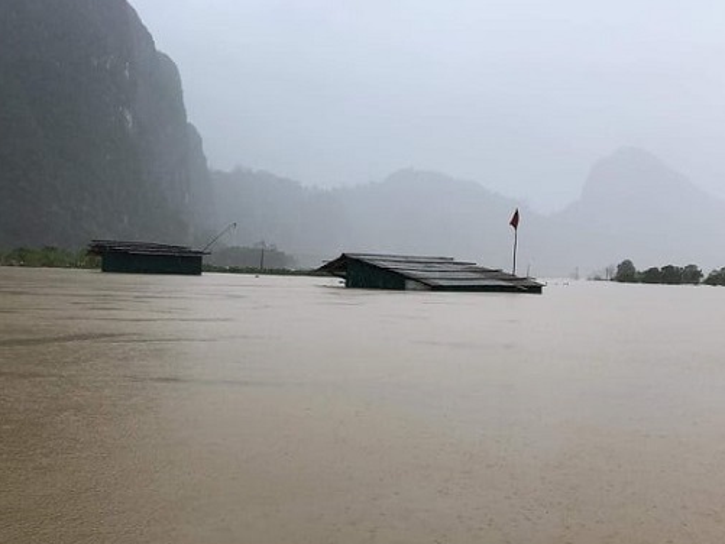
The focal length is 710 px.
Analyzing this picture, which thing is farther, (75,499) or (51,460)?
(51,460)

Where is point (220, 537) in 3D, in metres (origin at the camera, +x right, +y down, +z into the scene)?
(-0.40, 0.76, 2.02)

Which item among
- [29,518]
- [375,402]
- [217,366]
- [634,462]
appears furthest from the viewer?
[217,366]

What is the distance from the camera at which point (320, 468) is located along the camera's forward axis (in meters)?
2.73

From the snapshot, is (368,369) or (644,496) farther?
(368,369)

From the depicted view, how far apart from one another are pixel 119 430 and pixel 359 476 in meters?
1.19

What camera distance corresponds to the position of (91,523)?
2.07 m

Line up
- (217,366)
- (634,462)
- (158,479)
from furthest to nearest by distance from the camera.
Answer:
(217,366), (634,462), (158,479)

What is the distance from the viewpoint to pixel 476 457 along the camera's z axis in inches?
115

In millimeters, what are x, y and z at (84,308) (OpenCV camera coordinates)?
(-3944, 525, 10110)

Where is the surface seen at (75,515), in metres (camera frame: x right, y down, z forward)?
(-0.85, 0.73, 2.12)

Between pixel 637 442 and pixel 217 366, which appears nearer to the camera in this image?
pixel 637 442

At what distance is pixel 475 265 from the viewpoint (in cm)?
2801

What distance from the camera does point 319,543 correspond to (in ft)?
6.62

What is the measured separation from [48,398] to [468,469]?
2.32 metres

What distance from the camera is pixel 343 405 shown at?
3.90 meters

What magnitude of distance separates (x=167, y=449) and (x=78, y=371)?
2098 mm

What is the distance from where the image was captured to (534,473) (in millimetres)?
2738

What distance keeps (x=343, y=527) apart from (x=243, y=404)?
5.92 ft

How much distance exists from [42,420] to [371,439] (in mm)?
1522

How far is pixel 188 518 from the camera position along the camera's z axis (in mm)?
2141

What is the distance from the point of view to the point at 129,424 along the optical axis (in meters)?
3.27

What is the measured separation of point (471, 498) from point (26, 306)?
368 inches
